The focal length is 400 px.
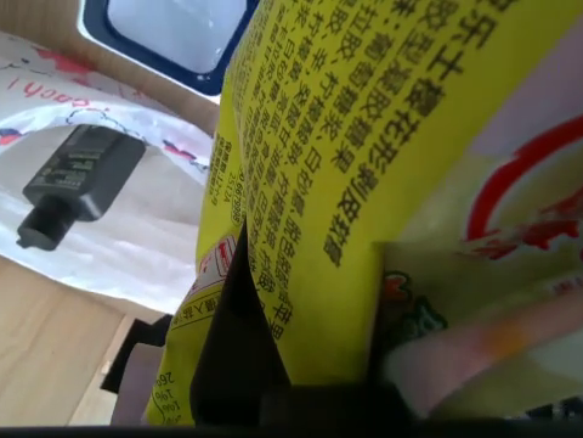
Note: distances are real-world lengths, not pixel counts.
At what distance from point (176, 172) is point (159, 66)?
168mm

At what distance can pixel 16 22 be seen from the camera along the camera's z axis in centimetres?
30.7

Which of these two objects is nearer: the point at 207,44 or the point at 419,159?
the point at 419,159

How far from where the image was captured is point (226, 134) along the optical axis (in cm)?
12.0

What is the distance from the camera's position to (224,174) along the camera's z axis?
12.0cm

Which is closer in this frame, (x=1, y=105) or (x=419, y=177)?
(x=419, y=177)

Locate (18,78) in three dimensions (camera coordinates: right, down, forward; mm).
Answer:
(-205, -106, 284)

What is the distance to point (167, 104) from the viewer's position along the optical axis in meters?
0.33

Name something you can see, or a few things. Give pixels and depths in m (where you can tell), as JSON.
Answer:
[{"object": "scanner", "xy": [165, 34], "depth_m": 0.215}, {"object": "snack bag", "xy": [413, 208]}, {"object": "shopping bag", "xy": [39, 183], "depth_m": 0.319}]

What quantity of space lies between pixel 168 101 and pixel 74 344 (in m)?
0.57

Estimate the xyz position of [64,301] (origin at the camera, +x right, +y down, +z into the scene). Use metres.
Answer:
(-0.417, 0.151, 0.706)

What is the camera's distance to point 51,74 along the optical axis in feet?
0.97

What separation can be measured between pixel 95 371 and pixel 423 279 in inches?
30.91

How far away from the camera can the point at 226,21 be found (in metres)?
0.21

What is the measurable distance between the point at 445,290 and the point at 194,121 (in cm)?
31.1

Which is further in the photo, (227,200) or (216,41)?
(216,41)

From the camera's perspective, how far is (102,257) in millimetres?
422

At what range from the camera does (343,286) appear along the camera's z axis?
6.5cm
